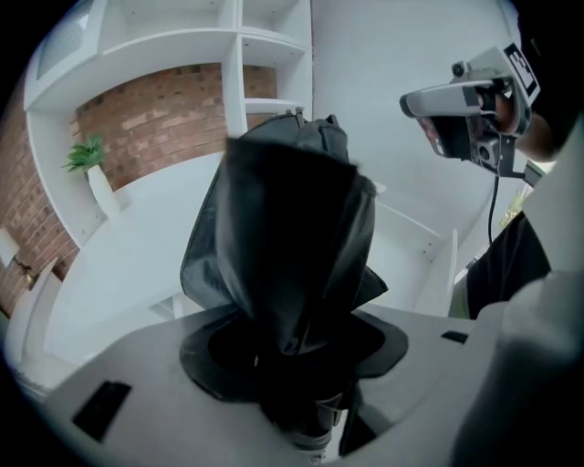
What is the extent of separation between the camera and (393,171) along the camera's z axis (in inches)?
24.11

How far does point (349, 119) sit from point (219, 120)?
0.716m

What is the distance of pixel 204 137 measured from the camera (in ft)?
1.731

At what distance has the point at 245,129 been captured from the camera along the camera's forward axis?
38.5cm

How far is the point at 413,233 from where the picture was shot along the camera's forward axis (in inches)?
13.30

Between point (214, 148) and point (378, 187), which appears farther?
point (214, 148)

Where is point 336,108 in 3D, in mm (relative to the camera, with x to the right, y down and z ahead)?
(268, -765, 663)

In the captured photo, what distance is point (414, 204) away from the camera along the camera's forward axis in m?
0.595

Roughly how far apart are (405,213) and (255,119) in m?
0.990

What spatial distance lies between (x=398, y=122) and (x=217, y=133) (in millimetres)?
901

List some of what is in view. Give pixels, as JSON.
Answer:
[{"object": "umbrella", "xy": [290, 229]}]

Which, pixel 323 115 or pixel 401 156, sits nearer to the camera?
pixel 401 156

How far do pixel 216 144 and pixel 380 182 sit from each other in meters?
0.920

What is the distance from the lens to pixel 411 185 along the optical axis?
567 millimetres

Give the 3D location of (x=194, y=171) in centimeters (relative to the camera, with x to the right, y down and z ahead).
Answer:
(-45.6, -28.1, 53.2)

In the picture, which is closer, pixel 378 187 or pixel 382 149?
pixel 378 187

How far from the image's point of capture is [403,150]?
0.522 meters

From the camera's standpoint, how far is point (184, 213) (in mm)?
292
